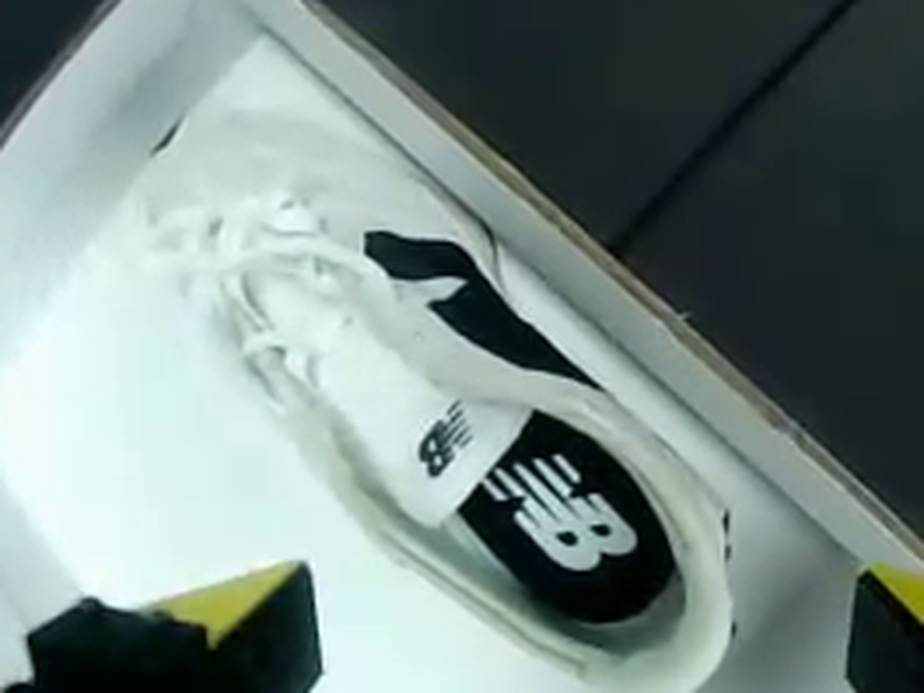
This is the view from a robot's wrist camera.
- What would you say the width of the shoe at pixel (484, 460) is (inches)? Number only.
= 3.2
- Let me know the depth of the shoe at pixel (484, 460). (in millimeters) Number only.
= 225
